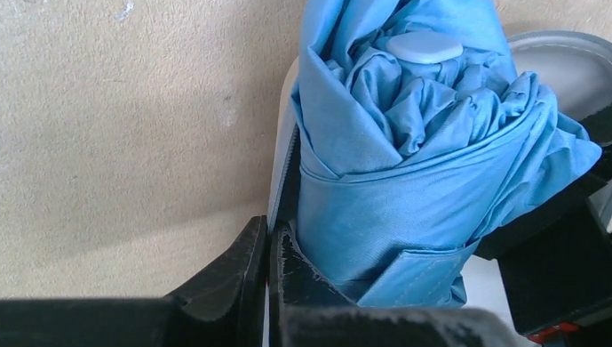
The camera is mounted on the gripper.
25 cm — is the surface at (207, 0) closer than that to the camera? Yes
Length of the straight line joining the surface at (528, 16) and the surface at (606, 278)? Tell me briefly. Between the surface at (528, 16) and the surface at (606, 278), the distance is 11.5 cm.
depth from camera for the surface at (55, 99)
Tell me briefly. The depth of the surface at (55, 99) is 12.0 cm.
